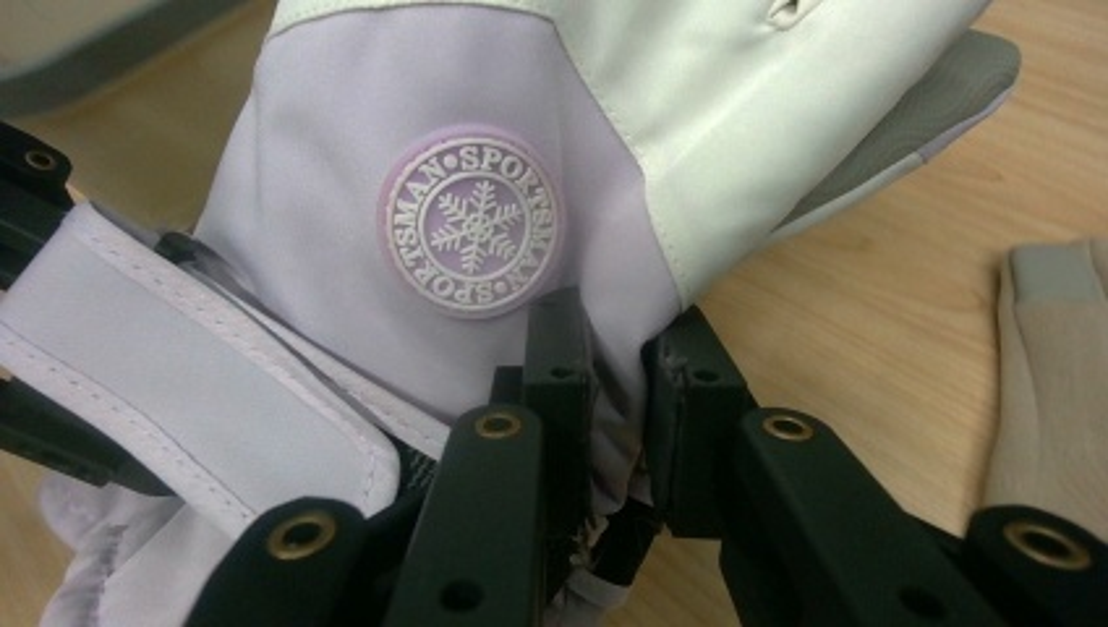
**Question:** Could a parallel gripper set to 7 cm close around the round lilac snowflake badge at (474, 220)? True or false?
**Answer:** true

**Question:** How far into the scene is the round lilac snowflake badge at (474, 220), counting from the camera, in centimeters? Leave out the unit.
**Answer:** 8.6

